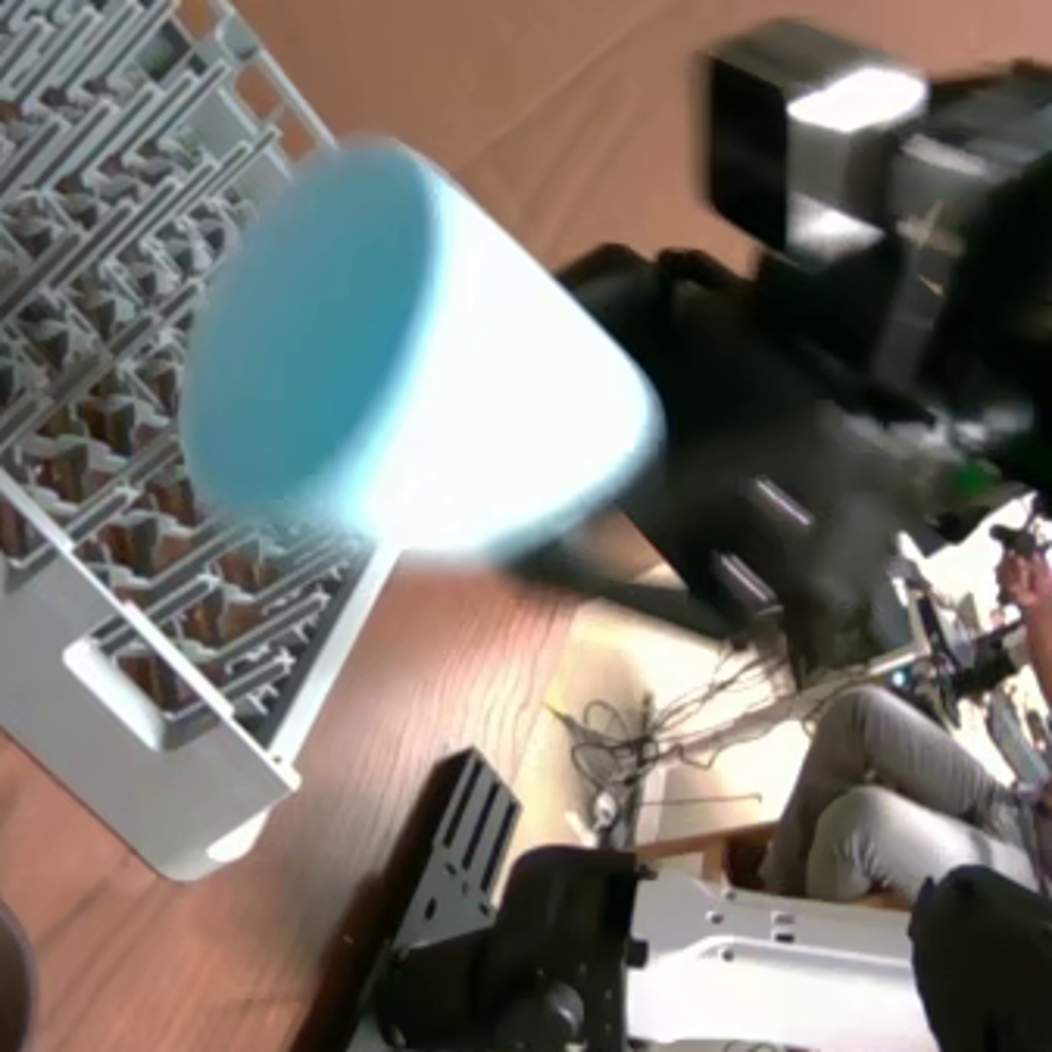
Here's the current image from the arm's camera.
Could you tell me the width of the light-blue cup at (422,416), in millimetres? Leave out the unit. 86
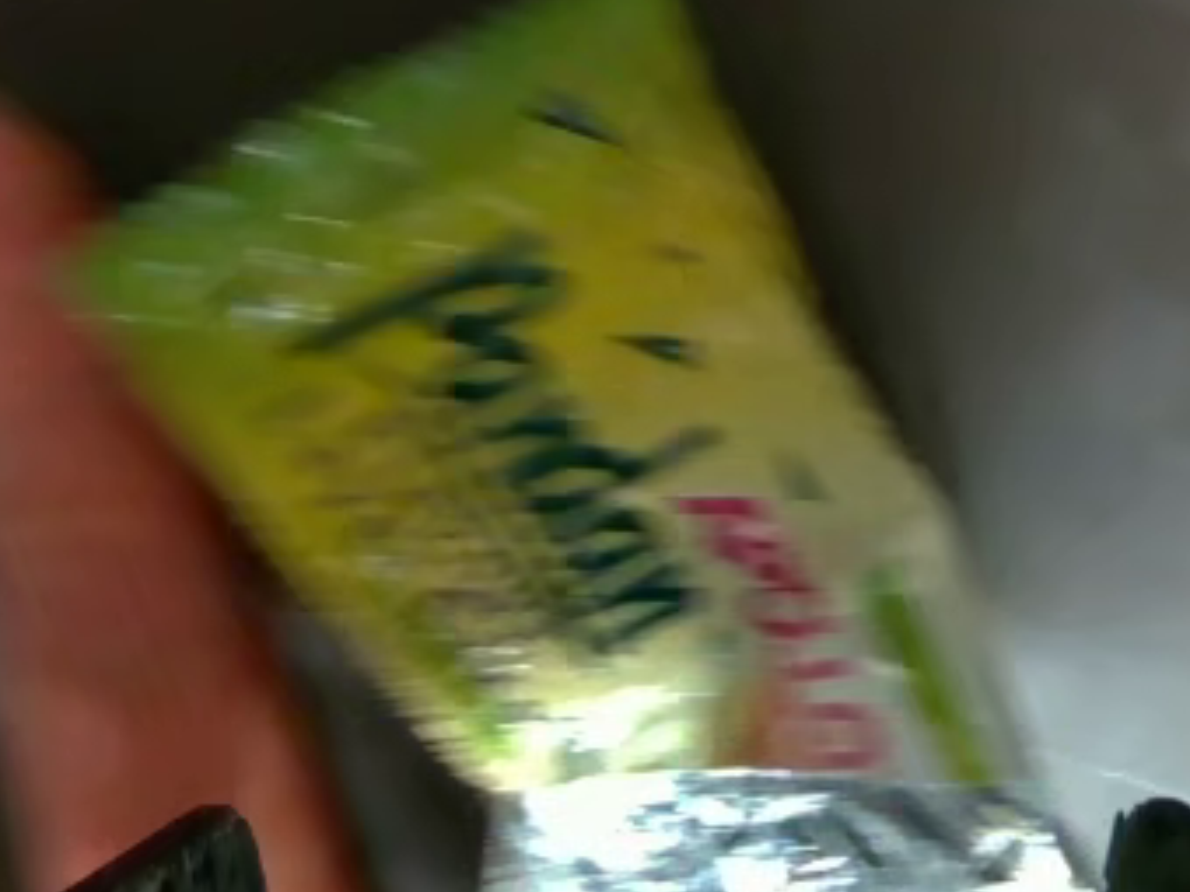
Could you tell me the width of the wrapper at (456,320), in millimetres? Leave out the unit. 53
